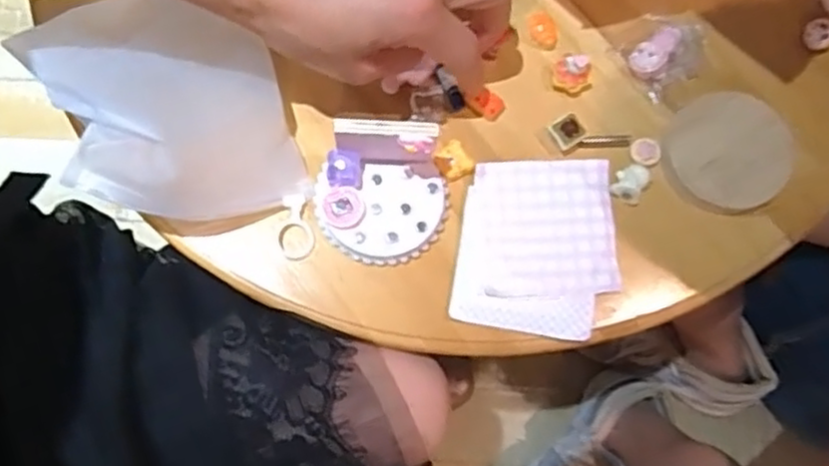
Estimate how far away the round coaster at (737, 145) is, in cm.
41.5
